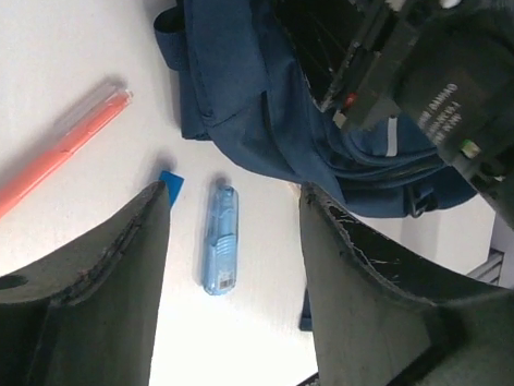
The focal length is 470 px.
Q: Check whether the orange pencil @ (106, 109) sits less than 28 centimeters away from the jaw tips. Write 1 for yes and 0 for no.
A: 1
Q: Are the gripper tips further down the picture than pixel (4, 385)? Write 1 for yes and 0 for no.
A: 0
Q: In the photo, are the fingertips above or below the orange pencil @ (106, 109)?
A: below
